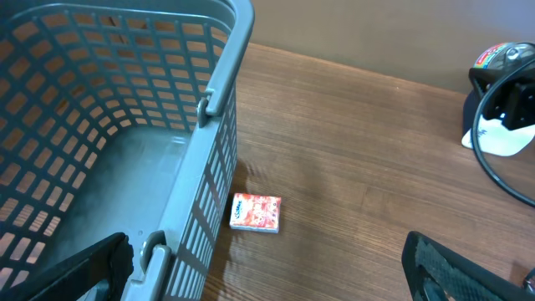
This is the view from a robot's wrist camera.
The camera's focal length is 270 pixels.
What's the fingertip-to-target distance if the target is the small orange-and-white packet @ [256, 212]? approx. 0.319 meters
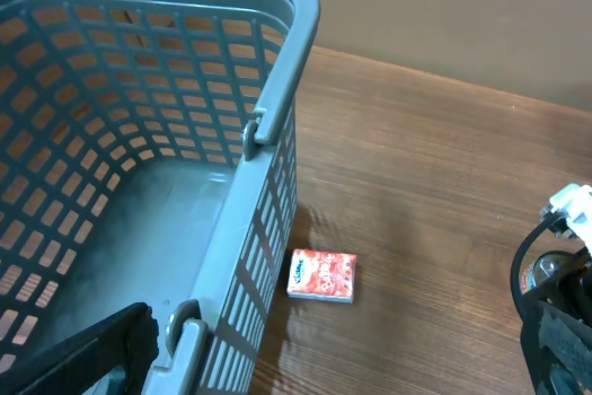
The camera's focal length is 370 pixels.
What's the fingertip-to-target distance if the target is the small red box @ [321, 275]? approx. 0.319 meters
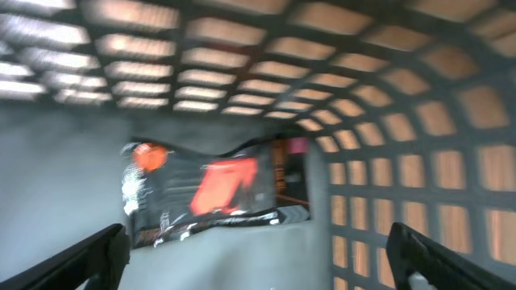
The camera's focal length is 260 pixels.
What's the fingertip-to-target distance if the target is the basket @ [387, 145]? approx. 0.163 meters
